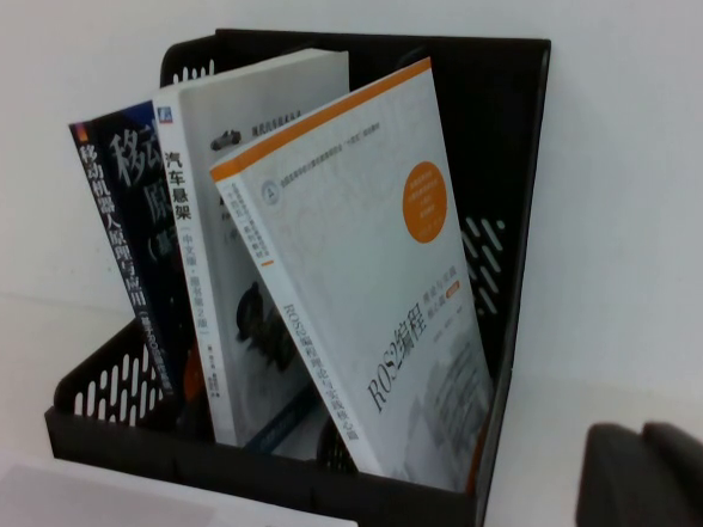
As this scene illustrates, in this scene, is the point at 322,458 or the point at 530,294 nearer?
the point at 322,458

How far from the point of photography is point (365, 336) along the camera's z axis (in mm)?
388

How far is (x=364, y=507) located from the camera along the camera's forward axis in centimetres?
37.4

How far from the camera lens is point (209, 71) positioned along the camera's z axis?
54.0 cm

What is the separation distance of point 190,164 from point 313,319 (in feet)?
0.327

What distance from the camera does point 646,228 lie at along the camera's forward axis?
534mm

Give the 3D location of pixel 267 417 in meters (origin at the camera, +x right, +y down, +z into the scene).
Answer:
(-0.054, 0.098, 0.459)

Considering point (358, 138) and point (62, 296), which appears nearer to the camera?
point (358, 138)

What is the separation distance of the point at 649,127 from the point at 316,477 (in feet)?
1.071

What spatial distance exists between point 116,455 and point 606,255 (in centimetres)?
37.4

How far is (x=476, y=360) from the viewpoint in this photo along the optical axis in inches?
21.00

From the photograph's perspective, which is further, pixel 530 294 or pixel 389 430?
pixel 530 294

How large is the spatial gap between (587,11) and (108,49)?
367 mm

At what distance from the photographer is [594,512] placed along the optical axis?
0.111 meters

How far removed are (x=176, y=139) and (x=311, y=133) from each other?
0.066 meters

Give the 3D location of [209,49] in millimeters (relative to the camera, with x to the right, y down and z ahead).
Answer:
(-104, -157, 540)

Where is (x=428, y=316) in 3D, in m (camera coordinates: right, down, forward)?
(0.049, 0.034, 0.462)

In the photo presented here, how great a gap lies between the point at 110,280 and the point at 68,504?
33.2 centimetres

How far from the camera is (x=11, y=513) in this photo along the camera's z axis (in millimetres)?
390

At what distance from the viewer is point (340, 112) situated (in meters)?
0.386

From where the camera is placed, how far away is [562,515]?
47.9 centimetres
